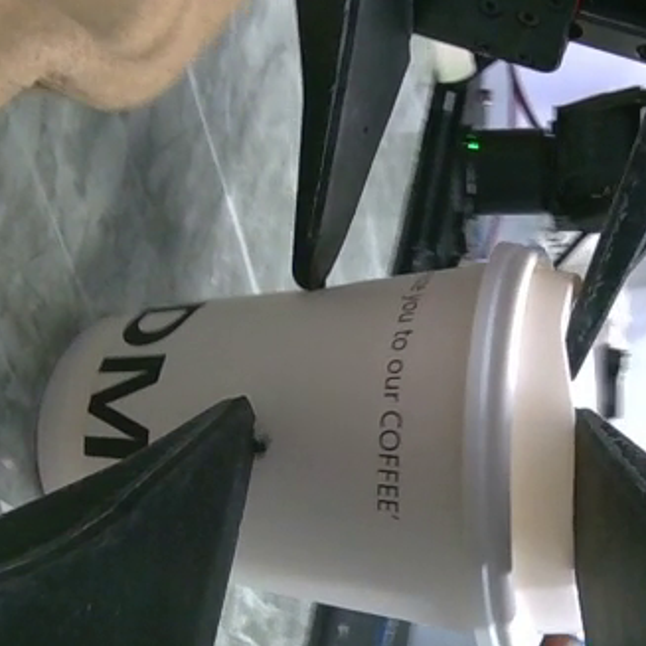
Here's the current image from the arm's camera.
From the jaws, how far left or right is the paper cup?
The off-center distance of the paper cup from the gripper centerline is 0.002 m right.

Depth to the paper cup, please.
As far as I can tell, the paper cup is 0.139 m from the camera.

